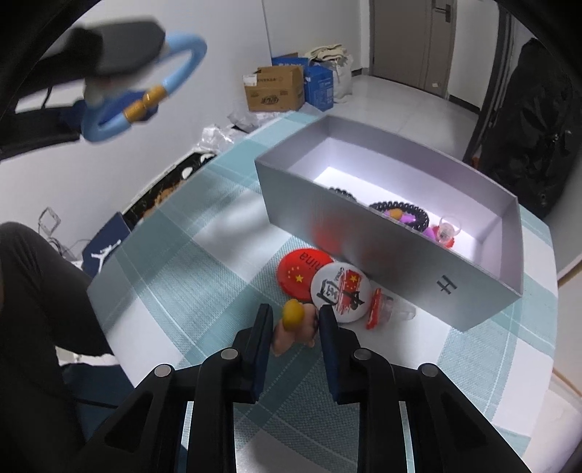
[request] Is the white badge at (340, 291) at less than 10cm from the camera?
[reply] No.
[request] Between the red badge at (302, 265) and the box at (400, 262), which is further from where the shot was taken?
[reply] red badge
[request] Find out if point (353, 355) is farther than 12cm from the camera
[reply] No.
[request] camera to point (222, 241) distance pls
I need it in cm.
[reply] 18.2
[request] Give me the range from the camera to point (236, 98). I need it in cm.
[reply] 93.7
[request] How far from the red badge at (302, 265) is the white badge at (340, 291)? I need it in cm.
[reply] 3.2
